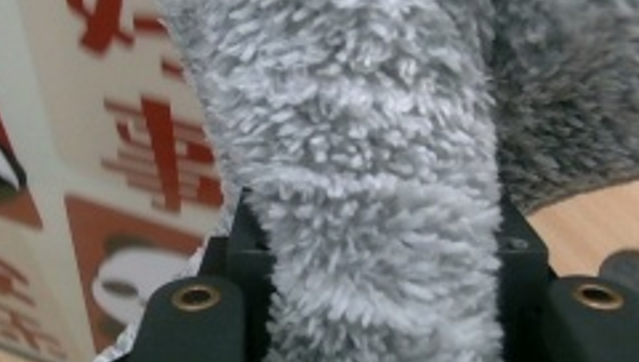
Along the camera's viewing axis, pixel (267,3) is 7.3 cm out.
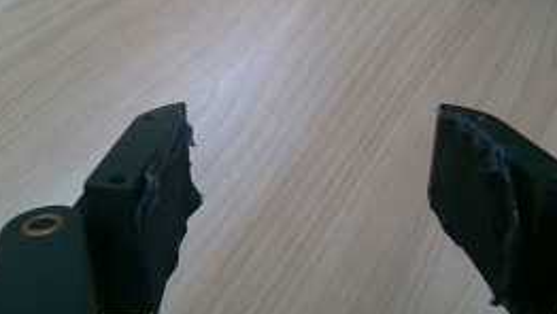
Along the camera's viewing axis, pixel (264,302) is 18.0 cm out.
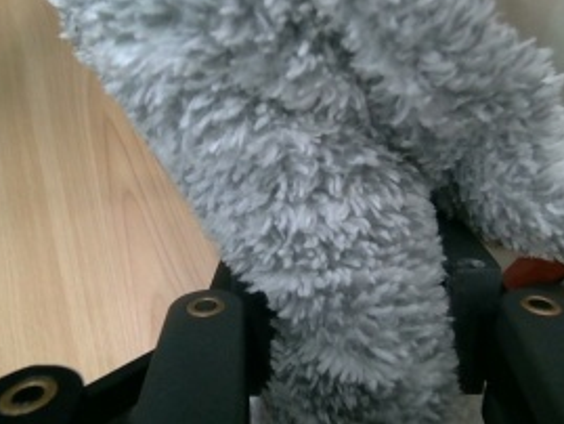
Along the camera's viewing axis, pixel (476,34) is 6.5 cm out.
